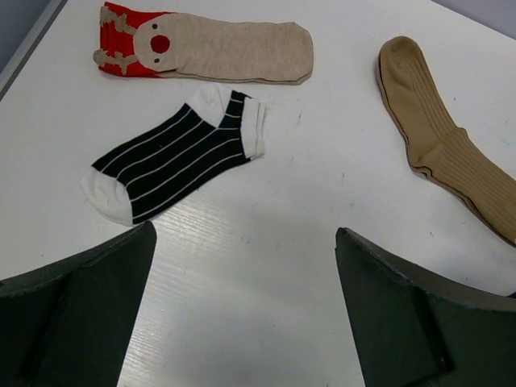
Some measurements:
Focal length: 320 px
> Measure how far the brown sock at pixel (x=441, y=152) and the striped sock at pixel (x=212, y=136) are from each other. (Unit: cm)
28.0
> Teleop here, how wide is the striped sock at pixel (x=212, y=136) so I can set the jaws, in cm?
8.0
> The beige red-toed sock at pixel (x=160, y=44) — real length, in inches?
9.6
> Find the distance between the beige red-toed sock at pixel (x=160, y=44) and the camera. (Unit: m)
0.353
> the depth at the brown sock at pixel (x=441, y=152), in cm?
38.7
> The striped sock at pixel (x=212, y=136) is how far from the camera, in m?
0.342
